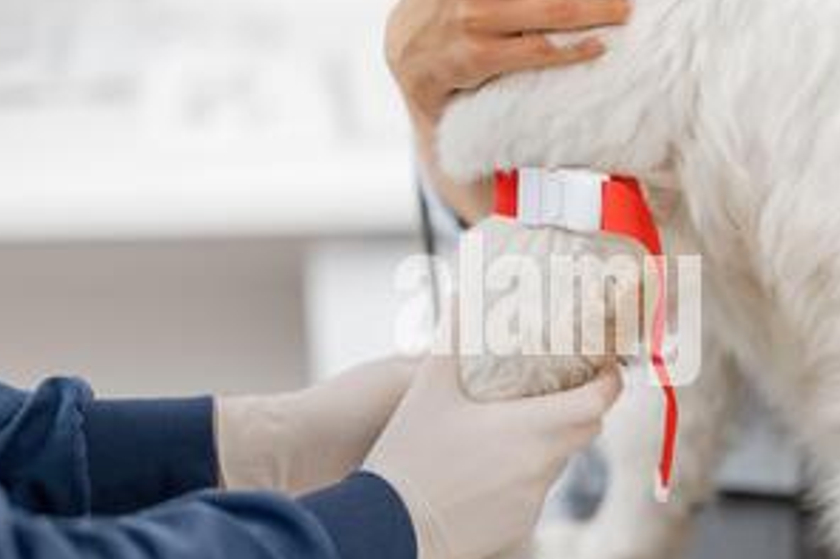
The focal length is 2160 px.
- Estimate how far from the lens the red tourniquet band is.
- 1.22 m
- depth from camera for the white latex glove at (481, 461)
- 1.17 m
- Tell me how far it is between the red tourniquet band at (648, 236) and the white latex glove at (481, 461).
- 0.17 m
